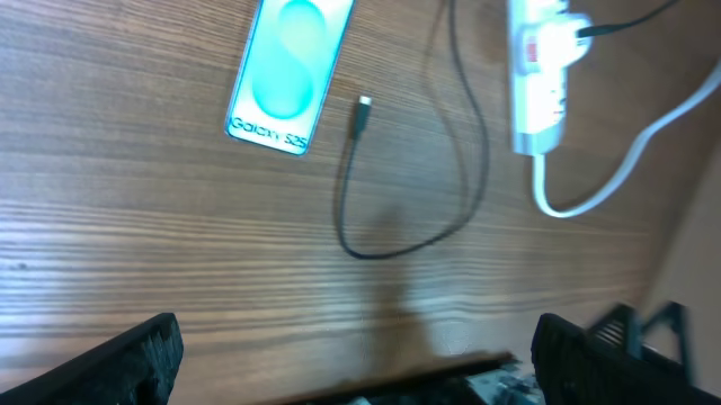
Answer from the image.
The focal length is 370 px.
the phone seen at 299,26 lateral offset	Left by 0.049m.
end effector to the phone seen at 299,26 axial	0.250m.
